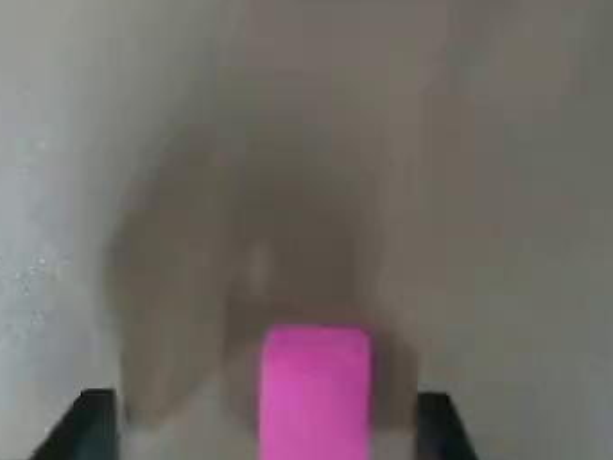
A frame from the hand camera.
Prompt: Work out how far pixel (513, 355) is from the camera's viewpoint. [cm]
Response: approx. 15.6 centimeters

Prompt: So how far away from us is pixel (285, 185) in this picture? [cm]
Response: approx. 14.9 centimeters

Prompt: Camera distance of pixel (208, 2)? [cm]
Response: approx. 14.0 centimeters

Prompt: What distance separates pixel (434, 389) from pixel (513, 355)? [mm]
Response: approx. 19 millimeters

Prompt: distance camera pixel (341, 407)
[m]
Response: approx. 0.146 meters

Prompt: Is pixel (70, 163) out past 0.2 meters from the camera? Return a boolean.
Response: false

